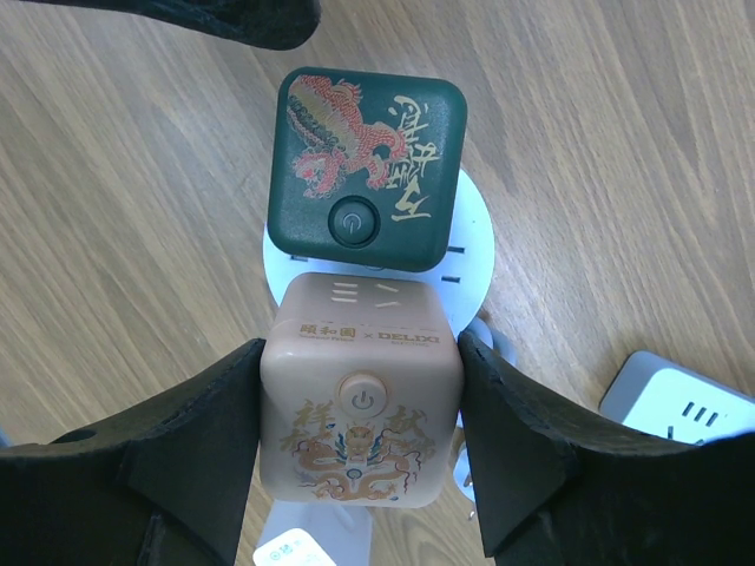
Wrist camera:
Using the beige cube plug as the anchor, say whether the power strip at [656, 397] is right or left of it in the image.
right
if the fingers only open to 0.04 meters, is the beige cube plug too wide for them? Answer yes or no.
yes
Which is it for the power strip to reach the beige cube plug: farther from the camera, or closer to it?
closer
